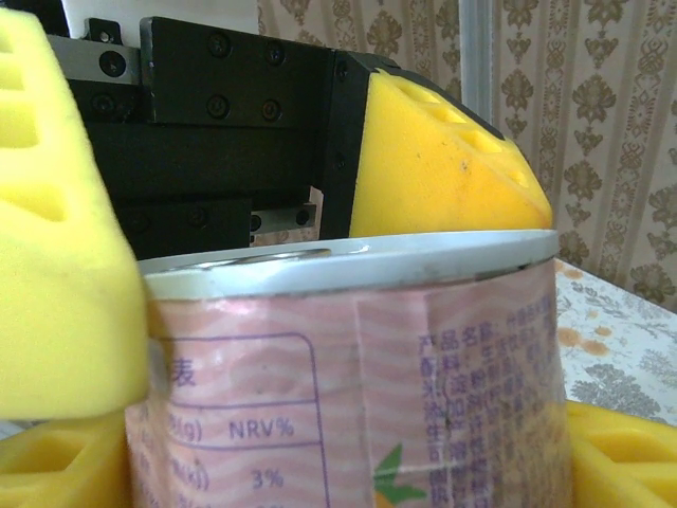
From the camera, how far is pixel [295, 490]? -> 0.045m
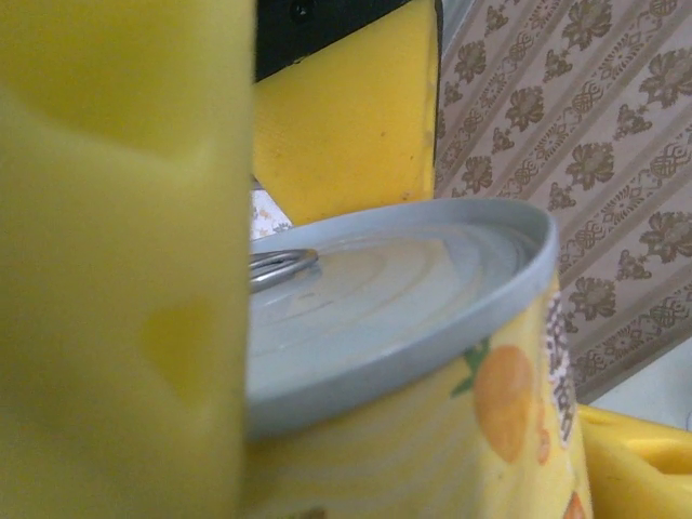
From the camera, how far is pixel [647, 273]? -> 0.562m
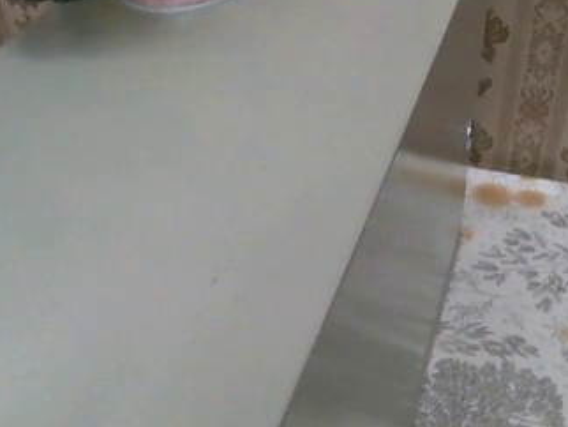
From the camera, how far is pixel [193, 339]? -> 0.202m
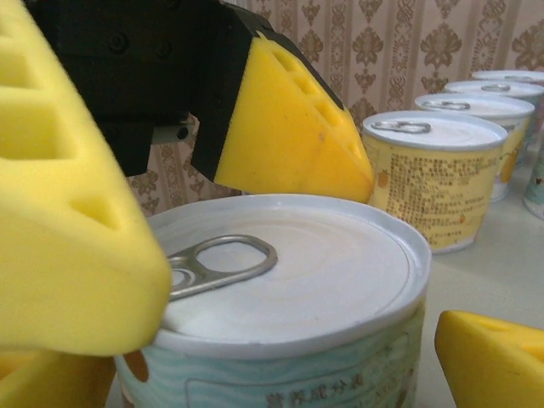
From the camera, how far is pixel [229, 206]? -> 0.101m
